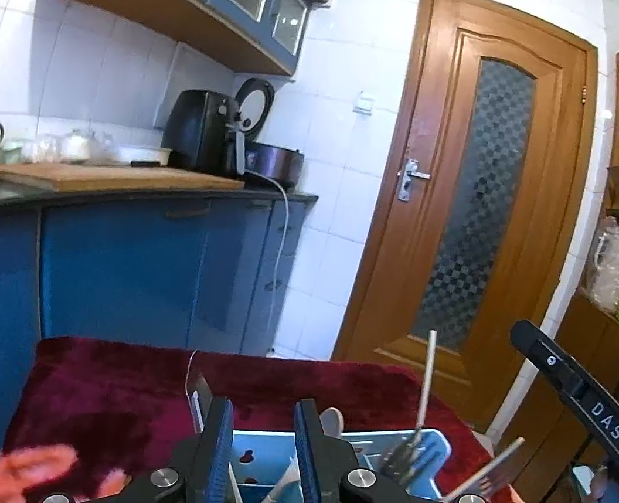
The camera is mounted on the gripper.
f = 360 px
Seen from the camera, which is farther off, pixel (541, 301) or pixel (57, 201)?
pixel (541, 301)
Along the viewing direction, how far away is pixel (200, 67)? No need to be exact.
1.3 m
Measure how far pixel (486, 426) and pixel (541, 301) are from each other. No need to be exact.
0.6 m
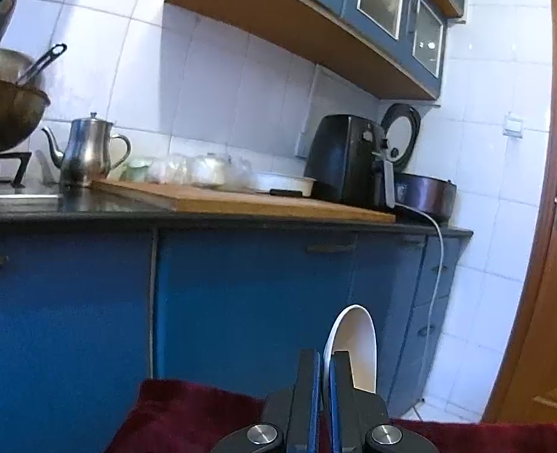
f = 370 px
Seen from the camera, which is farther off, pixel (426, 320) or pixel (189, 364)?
pixel (426, 320)
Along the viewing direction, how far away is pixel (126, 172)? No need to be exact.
0.9 m
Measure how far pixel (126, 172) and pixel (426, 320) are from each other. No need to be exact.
1.1 m
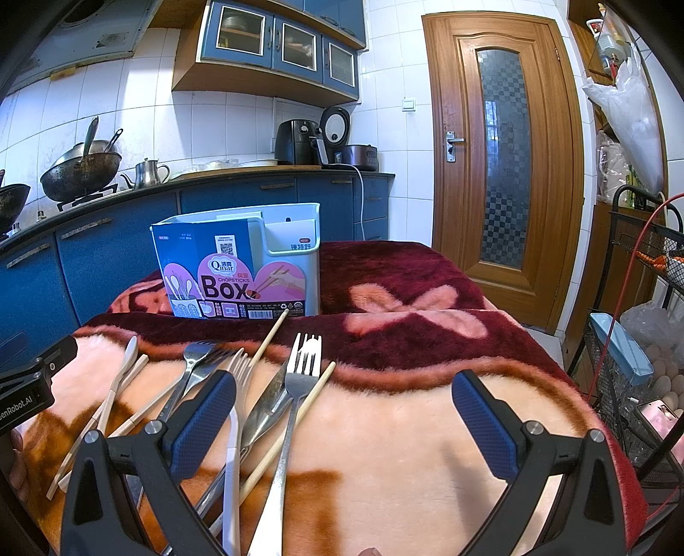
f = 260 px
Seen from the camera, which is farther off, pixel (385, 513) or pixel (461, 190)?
pixel (461, 190)
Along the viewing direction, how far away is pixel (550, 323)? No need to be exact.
1.2 m
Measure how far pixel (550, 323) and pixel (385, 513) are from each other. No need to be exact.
1.6 m
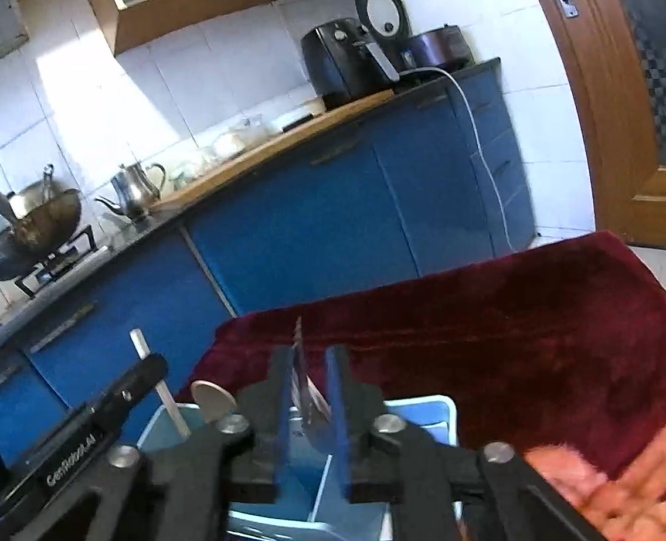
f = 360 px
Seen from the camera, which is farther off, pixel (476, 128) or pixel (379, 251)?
pixel (476, 128)
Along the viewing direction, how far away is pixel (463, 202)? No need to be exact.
1.0 m
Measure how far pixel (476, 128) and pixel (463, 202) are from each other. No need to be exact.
0.3 m
